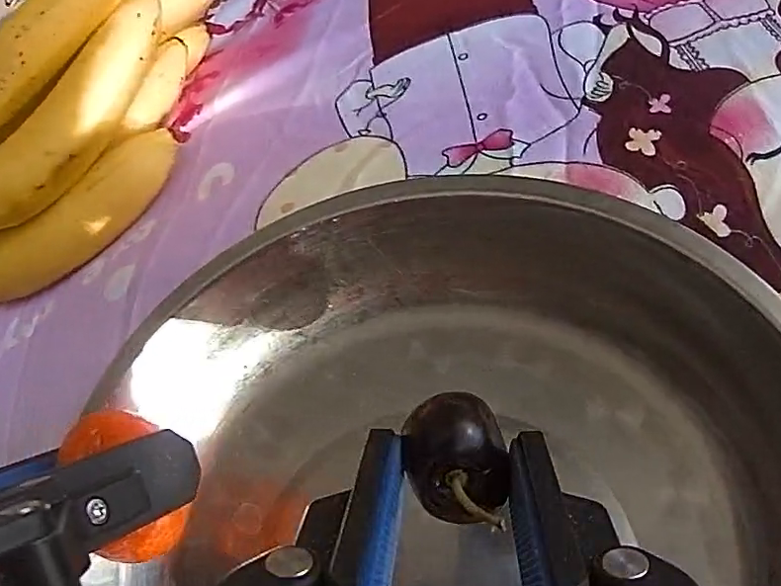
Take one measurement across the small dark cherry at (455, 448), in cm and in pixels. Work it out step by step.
Actual size ≈ 2.7 cm
Endpoints: (455, 391), (455, 524)
Size in pixels = 524 - 391 = 133 px
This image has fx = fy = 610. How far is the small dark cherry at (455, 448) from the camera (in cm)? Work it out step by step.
Depth = focal length × actual size / size in pixels = 610 × 2.7 / 133 = 12.4 cm
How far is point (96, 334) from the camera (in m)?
0.222
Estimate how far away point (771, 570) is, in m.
0.126
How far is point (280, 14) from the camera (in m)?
0.312
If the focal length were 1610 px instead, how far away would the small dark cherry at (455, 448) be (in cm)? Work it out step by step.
Depth = focal length × actual size / size in pixels = 1610 × 2.7 / 133 = 32.7 cm
